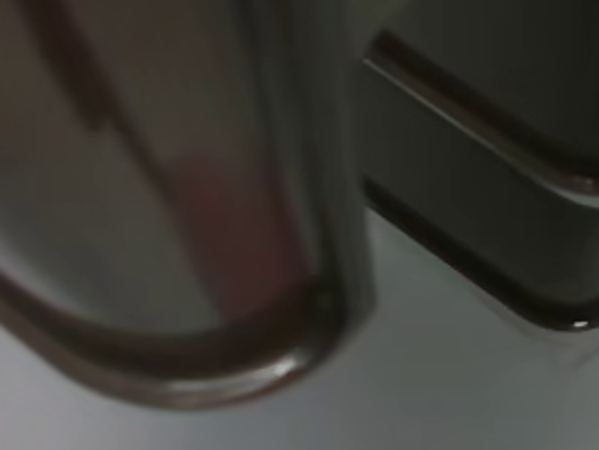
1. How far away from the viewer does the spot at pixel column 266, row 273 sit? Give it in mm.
106 millimetres
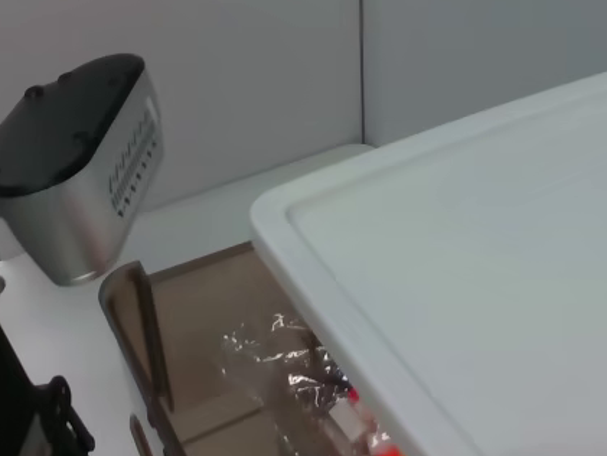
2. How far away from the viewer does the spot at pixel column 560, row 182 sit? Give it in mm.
396 millimetres
